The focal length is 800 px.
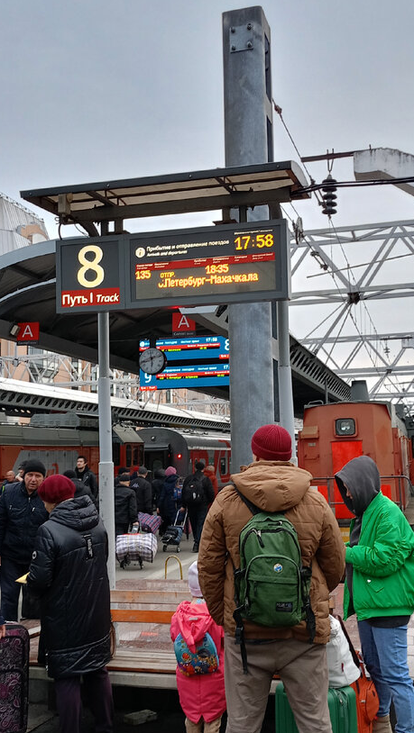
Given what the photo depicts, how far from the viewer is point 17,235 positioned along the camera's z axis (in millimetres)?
56209

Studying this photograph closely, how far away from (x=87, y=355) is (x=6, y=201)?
167 ft

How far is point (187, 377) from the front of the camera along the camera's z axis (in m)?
16.9

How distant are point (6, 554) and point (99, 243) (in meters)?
2.98

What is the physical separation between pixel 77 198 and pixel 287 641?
4.92m

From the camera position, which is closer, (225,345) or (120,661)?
(120,661)

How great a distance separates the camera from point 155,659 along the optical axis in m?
5.52

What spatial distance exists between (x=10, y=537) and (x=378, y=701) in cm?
346

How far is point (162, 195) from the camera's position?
752 centimetres

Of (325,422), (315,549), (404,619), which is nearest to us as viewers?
(315,549)

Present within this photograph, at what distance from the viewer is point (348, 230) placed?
18320mm

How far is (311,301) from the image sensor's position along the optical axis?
69.5 ft

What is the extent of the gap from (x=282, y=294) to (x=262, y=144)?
61.0 inches

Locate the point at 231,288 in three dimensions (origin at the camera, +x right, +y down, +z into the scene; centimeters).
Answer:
(22, -69, 712)

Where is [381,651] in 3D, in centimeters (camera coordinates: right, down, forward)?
(101, 165, 465)

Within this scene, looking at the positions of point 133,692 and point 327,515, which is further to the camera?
point 133,692

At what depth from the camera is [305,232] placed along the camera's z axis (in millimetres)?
17888

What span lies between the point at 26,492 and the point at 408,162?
417 centimetres

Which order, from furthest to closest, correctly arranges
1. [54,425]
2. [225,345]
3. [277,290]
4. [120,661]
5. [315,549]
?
[54,425], [225,345], [277,290], [120,661], [315,549]

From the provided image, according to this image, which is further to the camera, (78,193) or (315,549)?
(78,193)

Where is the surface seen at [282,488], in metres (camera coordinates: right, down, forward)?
(0.36, 0.58, 3.83)

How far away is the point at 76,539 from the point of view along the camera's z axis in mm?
4887

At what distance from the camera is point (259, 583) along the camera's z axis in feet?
12.3
